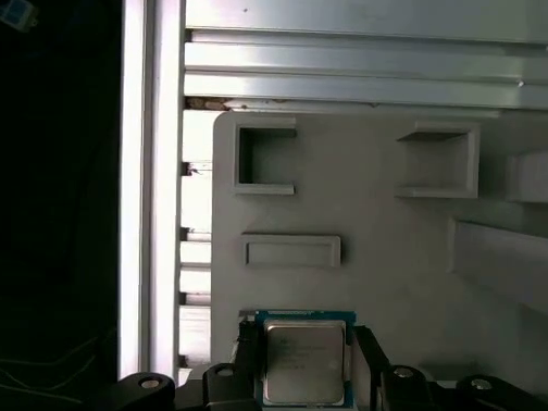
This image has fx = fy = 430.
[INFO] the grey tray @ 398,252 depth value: 255 mm.
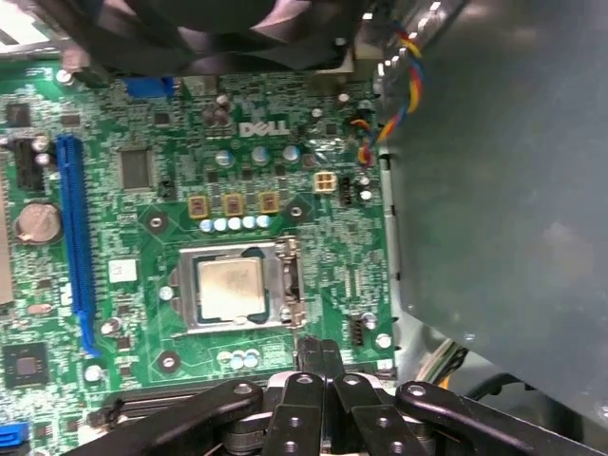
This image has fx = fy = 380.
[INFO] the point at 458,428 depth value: 92 mm.
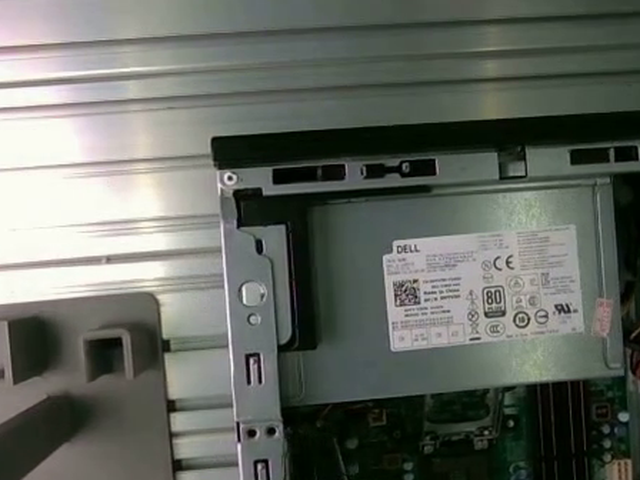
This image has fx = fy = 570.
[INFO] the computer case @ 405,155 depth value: 213 mm.
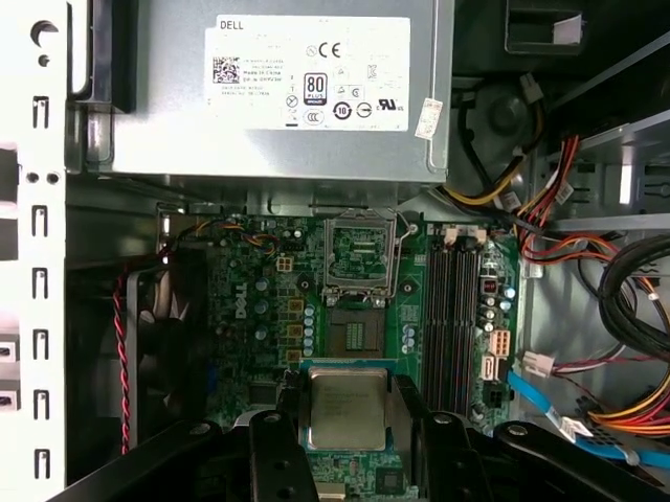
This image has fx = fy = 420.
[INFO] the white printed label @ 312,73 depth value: 157 mm.
